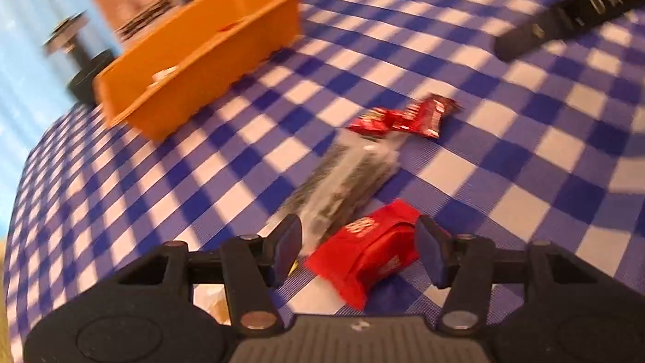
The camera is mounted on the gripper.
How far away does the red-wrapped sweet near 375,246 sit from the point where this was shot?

The red-wrapped sweet near 375,246 sits about 6.3 in away.

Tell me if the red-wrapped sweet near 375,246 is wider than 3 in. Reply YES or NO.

NO.

